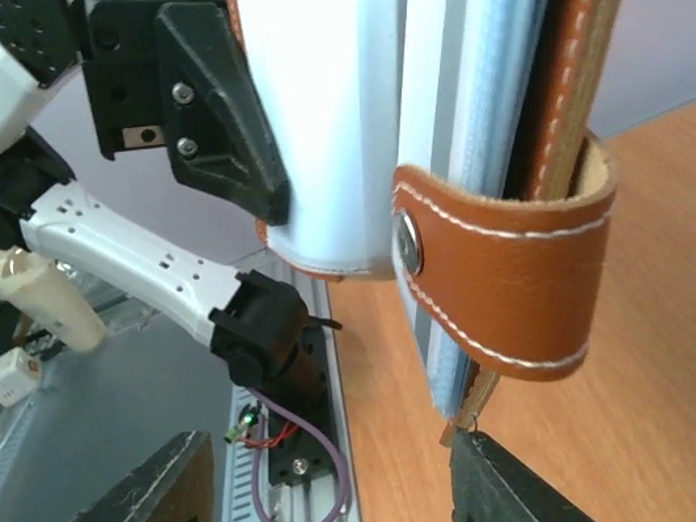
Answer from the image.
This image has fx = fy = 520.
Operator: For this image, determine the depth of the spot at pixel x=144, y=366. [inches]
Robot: 27.5 in
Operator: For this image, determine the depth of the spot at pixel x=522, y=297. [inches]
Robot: 3.1 in
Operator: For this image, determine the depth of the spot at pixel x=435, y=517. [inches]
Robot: 15.6 in
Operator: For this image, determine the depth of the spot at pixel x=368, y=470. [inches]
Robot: 17.8 in
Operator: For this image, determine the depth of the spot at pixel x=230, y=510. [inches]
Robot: 18.4 in
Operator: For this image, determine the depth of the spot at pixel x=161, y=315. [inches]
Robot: 30.6 in
